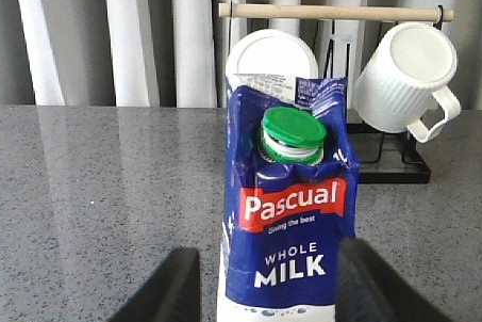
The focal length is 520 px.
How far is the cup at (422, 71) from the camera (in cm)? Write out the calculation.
Real size: about 11.6 cm
Edge pixels: (386, 131), (445, 35)
Apparent size = sqrt((445 - 386)^2 + (131 - 35)^2) = 113 px
Depth = focal length * real size / apparent size = 520 * 11.6 / 113 = 53.4 cm
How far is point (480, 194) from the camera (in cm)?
56.2
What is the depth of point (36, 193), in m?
0.519
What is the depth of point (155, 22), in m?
0.692
